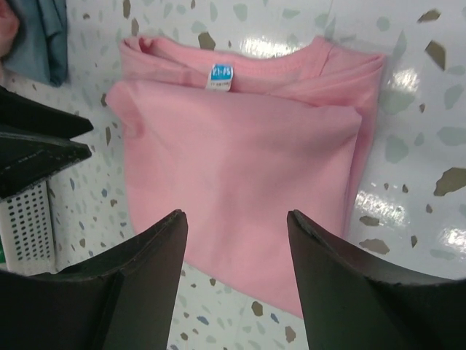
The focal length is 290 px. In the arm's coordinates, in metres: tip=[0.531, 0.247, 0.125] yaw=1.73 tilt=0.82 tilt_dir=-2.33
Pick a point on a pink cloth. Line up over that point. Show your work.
Pink cloth: at (266, 149)
Going straight down, the gripper lands at: (294, 180)
Gap right in the picture ≈ -0.017 m
Gap up in the picture ≈ 0.024 m
Picture right, in the arm's axes = (cos(yaw), sin(yaw)) = (cos(1.73), sin(1.73)) = (-0.159, 0.987)
Picture up, in the arm's axes = (-sin(yaw), cos(yaw)) = (-0.987, -0.159)
Move = gap right × picture right + gap up × picture up = -0.017 × (-0.159, 0.987) + 0.024 × (-0.987, -0.159) = (-0.021, -0.021) m
New position = tip + move = (0.531, 0.247) + (-0.021, -0.021) = (0.510, 0.226) m
Length of the move = √((-0.021)² + (-0.021)²) = 0.030 m
Lined up before moving (within 0.02 m)? 0.030 ≥ 0.02, so no
